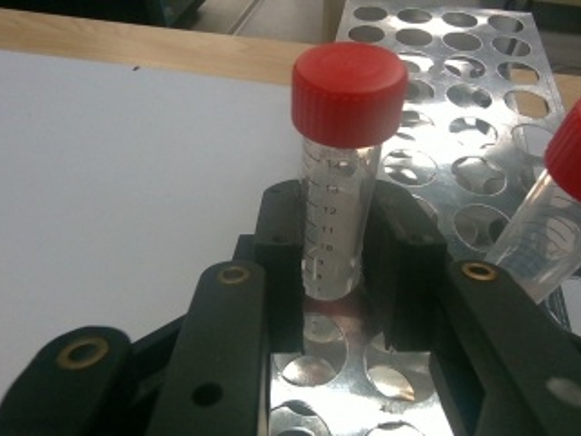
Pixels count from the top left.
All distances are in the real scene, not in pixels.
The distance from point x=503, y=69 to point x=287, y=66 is 21 centimeters.
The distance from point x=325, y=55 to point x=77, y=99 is 28 centimeters.
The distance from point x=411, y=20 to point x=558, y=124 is 10 centimeters.
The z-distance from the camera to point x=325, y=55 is 7 centimeters.
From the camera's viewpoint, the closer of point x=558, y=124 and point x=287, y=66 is point x=558, y=124.
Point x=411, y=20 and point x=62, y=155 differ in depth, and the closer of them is point x=411, y=20.
